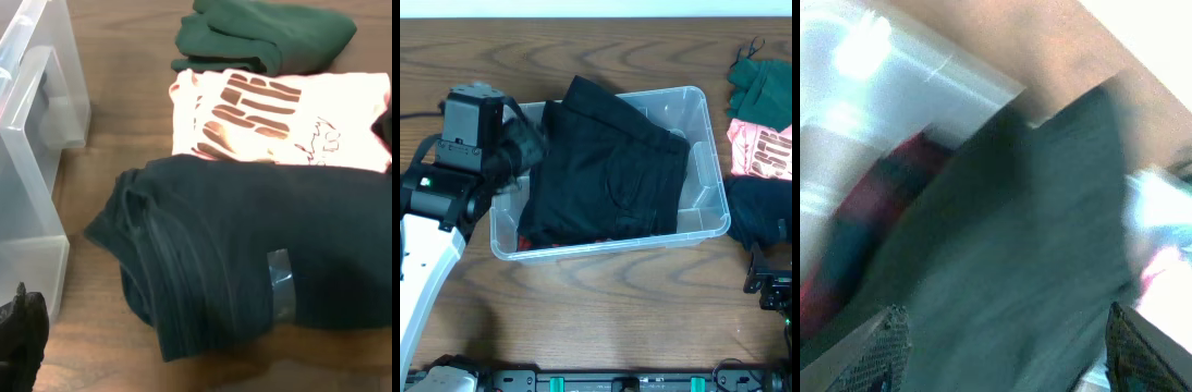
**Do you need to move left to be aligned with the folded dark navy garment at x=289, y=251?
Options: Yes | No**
No

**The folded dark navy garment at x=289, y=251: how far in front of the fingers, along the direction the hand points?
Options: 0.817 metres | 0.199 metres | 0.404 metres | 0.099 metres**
0.099 metres

